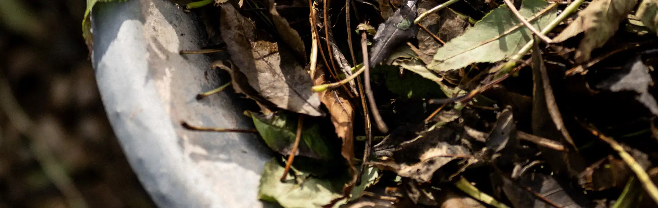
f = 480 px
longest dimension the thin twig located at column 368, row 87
5.2 centimetres
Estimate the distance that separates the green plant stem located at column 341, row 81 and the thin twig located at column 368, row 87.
1.7 centimetres
